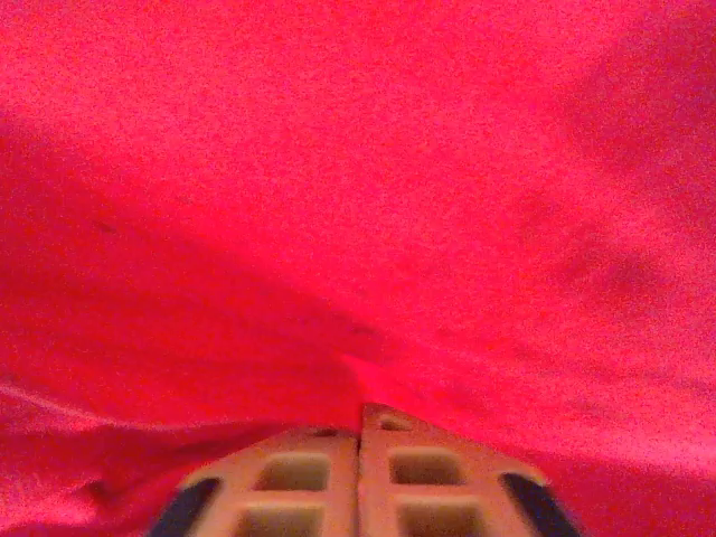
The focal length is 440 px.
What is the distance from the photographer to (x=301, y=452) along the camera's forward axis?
0.072 m

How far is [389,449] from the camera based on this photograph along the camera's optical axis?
0.235ft

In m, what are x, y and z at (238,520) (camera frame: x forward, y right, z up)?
(0.056, -0.015, -0.033)

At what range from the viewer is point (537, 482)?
0.202 ft

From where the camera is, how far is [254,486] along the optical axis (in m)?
0.063

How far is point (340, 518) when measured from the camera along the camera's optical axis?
0.055m

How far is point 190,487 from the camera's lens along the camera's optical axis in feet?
0.203

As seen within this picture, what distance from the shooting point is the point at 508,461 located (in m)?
0.067

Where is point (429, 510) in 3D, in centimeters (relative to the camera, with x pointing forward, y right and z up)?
(5.9, 1.0, -3.3)

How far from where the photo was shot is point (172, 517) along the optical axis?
5.5 centimetres

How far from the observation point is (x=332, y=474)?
0.214ft

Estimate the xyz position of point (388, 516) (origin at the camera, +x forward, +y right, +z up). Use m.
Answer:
(0.055, 0.004, -0.032)
